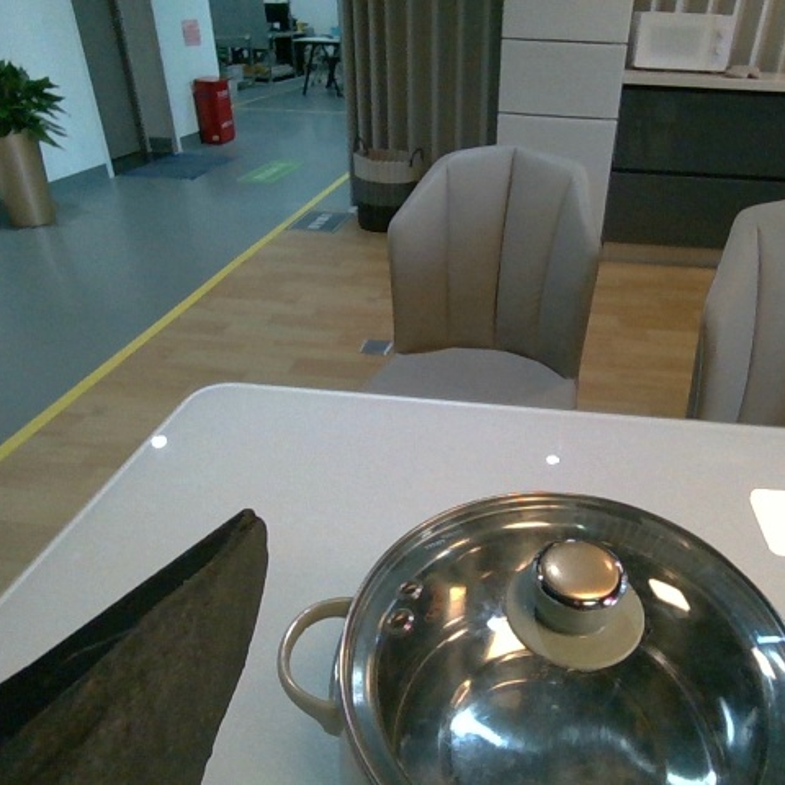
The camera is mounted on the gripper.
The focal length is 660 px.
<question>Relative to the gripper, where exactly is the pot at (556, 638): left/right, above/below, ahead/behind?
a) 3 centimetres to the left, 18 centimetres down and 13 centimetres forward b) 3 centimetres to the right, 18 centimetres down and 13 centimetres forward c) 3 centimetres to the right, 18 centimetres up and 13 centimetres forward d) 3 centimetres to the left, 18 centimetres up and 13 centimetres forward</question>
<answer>b)</answer>
